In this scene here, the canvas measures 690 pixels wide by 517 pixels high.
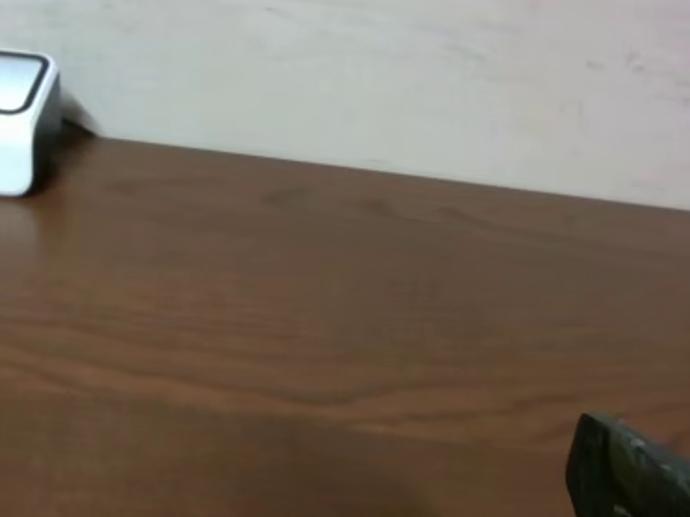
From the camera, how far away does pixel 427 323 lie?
41.5cm

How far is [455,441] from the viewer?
330mm

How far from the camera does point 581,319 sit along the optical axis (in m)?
0.458

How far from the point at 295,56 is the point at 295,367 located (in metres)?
0.317

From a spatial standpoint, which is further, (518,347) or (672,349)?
(672,349)

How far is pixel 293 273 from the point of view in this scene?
0.434 metres

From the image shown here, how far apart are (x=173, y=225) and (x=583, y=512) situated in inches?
15.97

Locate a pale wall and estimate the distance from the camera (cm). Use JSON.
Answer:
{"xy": [408, 32], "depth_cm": 54.4}

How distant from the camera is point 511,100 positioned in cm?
58.7

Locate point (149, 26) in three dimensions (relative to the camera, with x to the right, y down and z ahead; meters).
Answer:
(-0.177, -0.210, 0.521)

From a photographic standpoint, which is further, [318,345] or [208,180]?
[208,180]

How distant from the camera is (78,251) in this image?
0.407 m

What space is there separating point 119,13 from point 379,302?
34.7 centimetres

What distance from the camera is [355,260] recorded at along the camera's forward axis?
465 millimetres

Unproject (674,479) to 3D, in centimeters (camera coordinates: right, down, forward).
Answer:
(3.9, 2.7, 7.9)

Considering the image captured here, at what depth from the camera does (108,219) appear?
0.448 m

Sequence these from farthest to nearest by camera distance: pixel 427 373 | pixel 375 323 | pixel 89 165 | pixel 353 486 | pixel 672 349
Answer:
pixel 89 165 → pixel 672 349 → pixel 375 323 → pixel 427 373 → pixel 353 486

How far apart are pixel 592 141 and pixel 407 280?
0.280 meters
